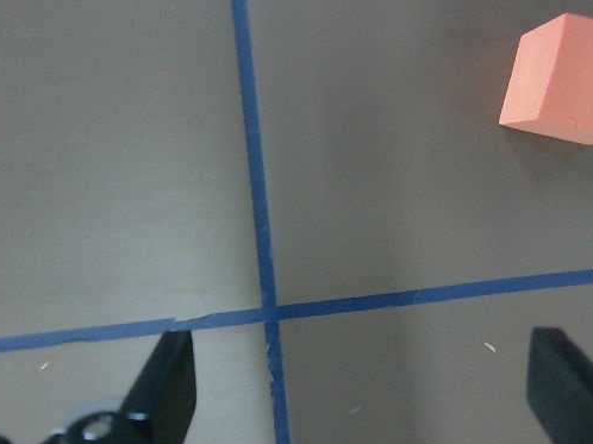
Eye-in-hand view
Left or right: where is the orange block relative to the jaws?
right
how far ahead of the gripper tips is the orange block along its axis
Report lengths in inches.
7
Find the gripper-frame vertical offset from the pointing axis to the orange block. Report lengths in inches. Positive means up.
3
